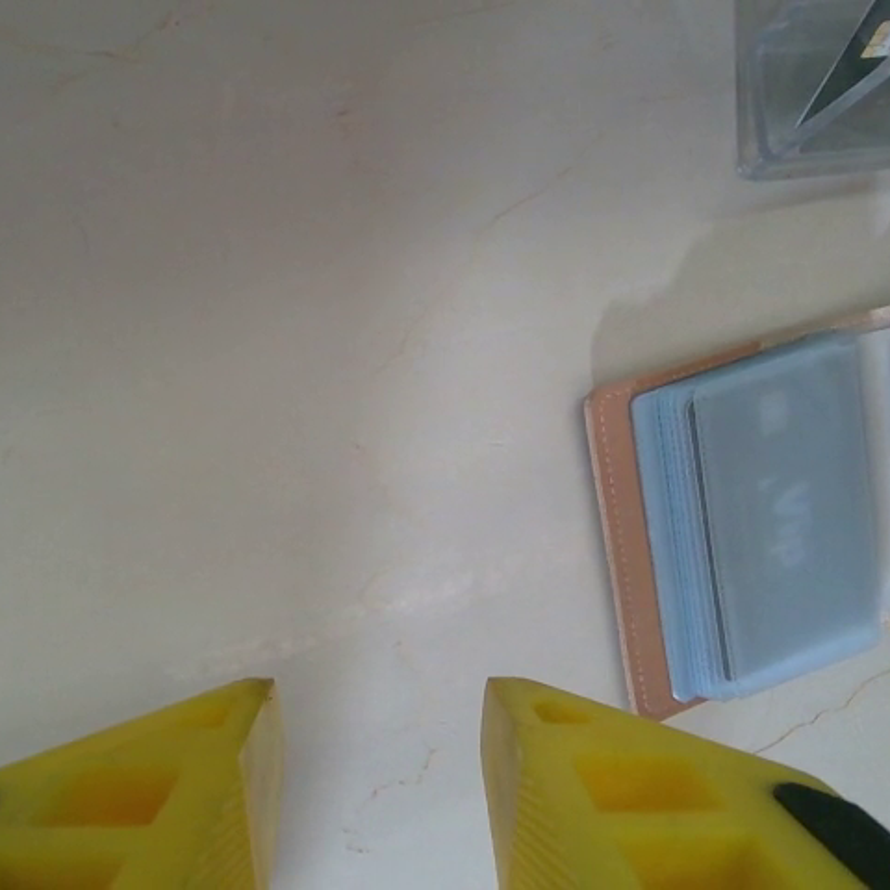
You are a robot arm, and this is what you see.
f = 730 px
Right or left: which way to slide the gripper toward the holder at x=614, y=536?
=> Right
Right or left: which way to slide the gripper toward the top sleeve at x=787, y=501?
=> Right
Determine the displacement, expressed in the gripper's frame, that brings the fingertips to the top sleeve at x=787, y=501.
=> Right by 4.5 inches, then down by 1.2 inches, then forward by 4.3 inches
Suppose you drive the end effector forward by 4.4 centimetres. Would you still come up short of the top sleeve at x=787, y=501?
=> Yes
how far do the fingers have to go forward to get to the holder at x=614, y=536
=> Around 4.1 inches
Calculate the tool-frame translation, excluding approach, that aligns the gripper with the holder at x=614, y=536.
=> Right by 2.6 inches, then down by 1.5 inches
